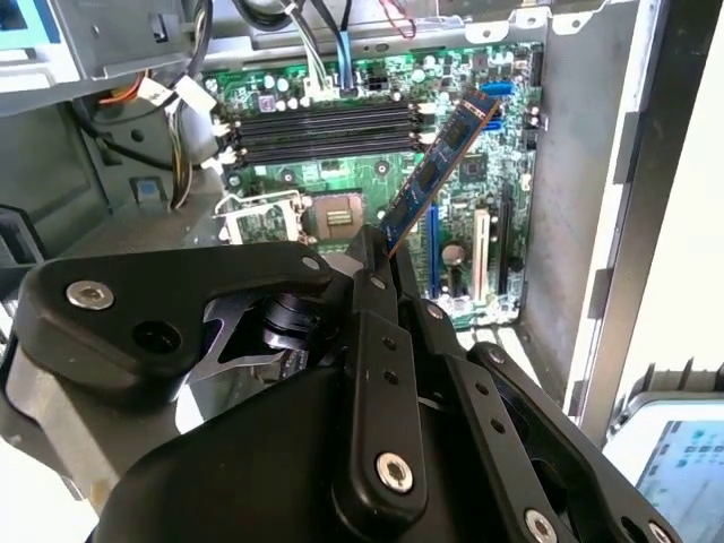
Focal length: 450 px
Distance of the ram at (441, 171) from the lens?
About 0.146 meters
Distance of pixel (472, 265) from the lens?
About 0.393 meters
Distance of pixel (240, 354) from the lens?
About 0.102 meters
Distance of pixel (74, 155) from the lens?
About 0.341 meters
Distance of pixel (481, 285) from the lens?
About 0.398 meters
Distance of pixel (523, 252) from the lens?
About 0.392 meters
